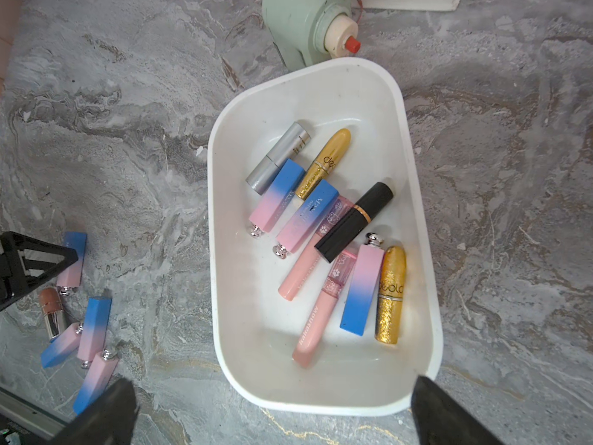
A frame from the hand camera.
In this photo, of the point at <162, 46> and the point at <261, 373>, the more distant one is the point at <162, 46>.
The green sharpener @ <307, 18> lies at roughly 23cm from the camera.
The uncapped brown tube @ <53, 309> has a depth from the camera of 36cm.
The photo places the point at <465, 223> at a depth of 25cm.
Comparing the point at <372, 383> and the point at <217, 420>, the smaller distance from the camera belongs to the point at <372, 383>.
Between the green sharpener @ <307, 18> and the point at <372, 121>, the distance is 10cm.
